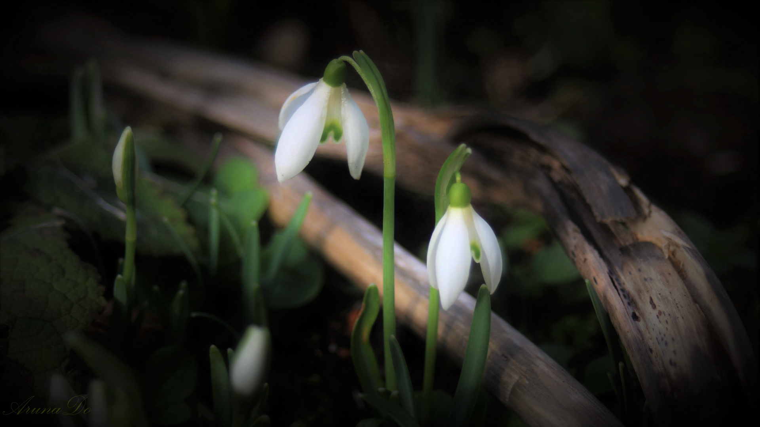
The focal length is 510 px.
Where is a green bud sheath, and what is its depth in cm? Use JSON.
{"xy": [125, 167], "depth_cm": 14.0}
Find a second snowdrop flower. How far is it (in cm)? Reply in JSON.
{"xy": [462, 248], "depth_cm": 12.3}
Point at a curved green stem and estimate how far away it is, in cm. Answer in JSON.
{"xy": [388, 199], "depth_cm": 13.9}
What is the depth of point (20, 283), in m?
0.15
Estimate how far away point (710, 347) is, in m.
0.13
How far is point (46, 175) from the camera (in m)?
0.20
